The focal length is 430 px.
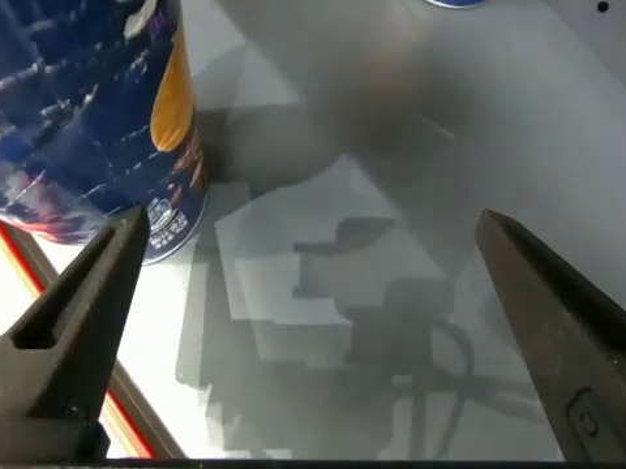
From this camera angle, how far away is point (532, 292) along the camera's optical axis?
98 mm

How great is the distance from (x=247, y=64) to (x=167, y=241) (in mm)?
110

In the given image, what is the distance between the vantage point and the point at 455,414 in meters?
0.20

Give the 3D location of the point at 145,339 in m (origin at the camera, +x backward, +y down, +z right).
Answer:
(-0.183, 0.046, -0.074)

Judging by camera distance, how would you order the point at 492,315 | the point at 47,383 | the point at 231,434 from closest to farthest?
1. the point at 47,383
2. the point at 231,434
3. the point at 492,315

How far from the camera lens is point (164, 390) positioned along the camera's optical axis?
0.18m

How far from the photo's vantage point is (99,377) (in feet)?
0.28

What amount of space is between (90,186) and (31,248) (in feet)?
0.33

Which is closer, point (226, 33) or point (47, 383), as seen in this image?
point (47, 383)

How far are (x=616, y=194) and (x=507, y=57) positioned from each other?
101 mm

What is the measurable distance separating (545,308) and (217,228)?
0.15m

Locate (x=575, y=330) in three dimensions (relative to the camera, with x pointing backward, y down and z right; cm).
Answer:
(-8.4, 1.8, 5.0)

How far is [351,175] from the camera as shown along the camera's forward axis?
0.746ft

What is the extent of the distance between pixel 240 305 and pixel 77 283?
0.11m

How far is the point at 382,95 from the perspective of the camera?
0.24 metres

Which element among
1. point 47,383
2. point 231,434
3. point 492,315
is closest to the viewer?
point 47,383

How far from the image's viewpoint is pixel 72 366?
7.2 cm

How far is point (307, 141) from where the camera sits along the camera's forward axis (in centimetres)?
22.6

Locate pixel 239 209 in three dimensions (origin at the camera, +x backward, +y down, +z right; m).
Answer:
(-0.208, -0.013, -0.037)

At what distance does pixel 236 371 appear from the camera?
0.19 meters

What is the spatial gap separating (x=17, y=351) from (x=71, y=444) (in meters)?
0.02

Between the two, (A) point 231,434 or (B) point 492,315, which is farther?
(B) point 492,315

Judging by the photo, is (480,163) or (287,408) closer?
(287,408)
